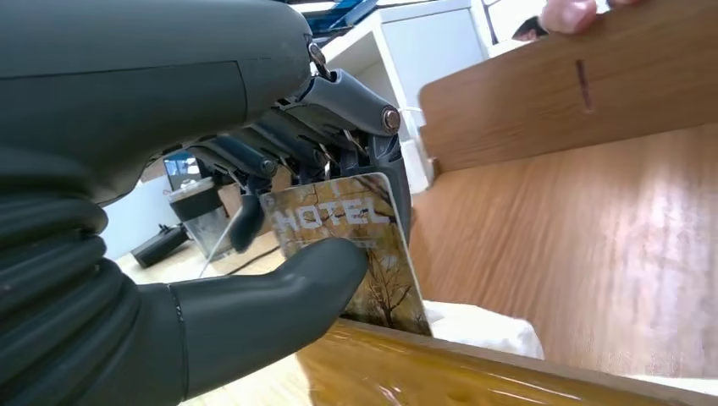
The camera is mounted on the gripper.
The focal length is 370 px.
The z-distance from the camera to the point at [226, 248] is 67 centimetres.
